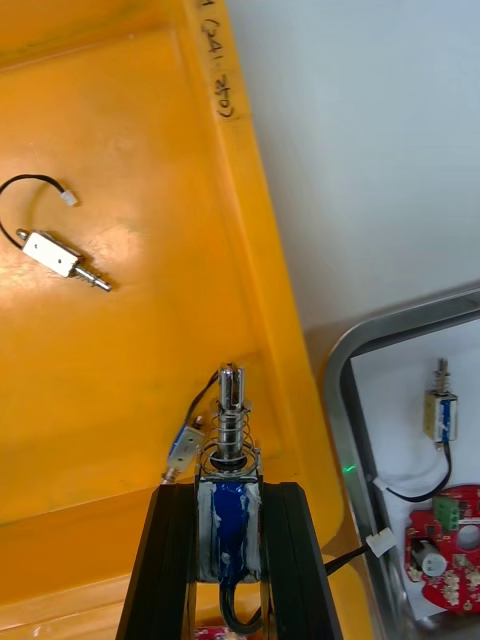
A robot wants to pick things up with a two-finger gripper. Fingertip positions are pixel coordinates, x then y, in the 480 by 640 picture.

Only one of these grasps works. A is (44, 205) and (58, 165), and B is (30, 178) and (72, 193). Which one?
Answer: A

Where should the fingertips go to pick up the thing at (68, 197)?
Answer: [[41, 207], [62, 161]]

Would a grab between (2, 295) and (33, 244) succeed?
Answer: No

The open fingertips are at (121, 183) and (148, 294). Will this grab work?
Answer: No

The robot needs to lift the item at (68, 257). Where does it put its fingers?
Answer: [[60, 289], [90, 237]]

